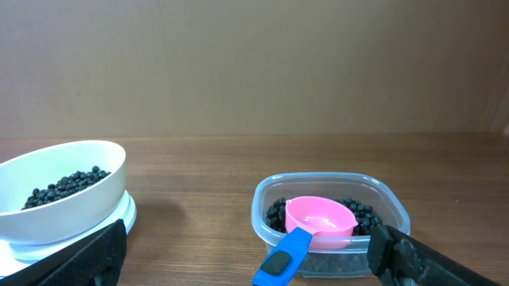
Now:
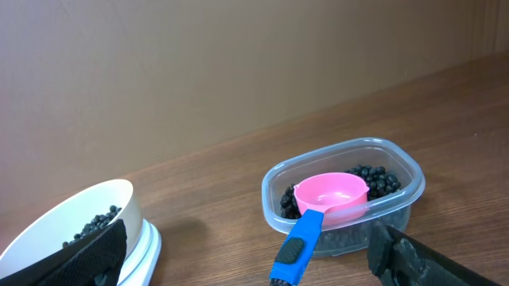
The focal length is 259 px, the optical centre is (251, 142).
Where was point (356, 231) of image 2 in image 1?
[334, 260]
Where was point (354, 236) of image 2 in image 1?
[330, 264]
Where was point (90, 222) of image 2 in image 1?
[68, 176]
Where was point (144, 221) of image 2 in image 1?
[125, 192]
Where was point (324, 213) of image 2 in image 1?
[312, 235]
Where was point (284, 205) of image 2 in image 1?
[270, 215]
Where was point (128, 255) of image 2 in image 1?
[100, 222]
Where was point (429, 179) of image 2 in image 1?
hidden
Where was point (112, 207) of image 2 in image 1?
[95, 168]
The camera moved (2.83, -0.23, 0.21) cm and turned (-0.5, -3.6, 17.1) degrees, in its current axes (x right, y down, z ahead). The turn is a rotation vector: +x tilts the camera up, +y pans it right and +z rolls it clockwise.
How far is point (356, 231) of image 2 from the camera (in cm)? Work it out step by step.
In image 1: (334, 260)
Lens distortion: small
Corrected for the turn = (334, 260) rotated by (0.5, 3.6, -17.1) degrees = (384, 228)
Parallax in x = 384 − 356 = 28 px
Pixels from centre = 384 − 251 = 133 px
Depth = (focal length × move right − pixels from centre × move ahead) ÷ parallax = (259 × 2.83 − 133 × 0.21) ÷ 28 = (732.97 − 27.93) ÷ 28 = 705.04 ÷ 28 = 25.2 cm
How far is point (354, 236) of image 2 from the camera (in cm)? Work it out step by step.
In image 1: (330, 264)
Lens distortion: small
Corrected for the turn = (330, 264) rotated by (0.5, 3.6, -17.1) degrees = (381, 233)
Parallax in x = 381 − 354 = 27 px
Pixels from centre = 381 − 251 = 130 px
Depth = (focal length × move right − pixels from centre × move ahead) ÷ parallax = (259 × 2.83 − 130 × 0.21) ÷ 27 = (732.97 − 27.3) ÷ 27 = 705.67 ÷ 27 = 26.1 cm
